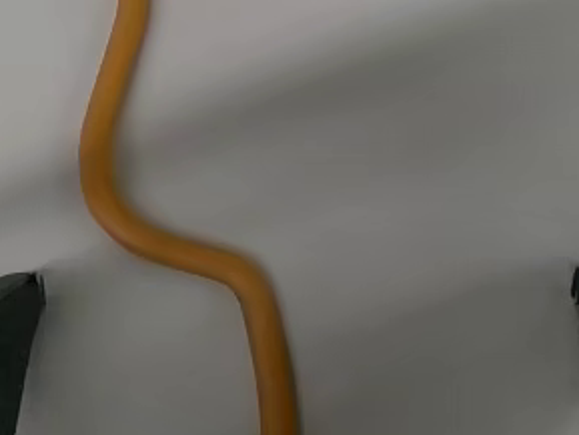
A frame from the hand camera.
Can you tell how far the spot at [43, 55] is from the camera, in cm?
Roughly 10.3 centimetres.

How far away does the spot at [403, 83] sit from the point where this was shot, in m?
Roughly 0.106 metres.

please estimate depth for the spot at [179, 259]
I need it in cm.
Roughly 9.8 centimetres.

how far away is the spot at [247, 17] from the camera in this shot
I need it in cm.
Roughly 10.5 centimetres.

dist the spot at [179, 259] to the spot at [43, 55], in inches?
Roughly 1.3 inches.

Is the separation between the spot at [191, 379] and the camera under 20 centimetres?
Yes.

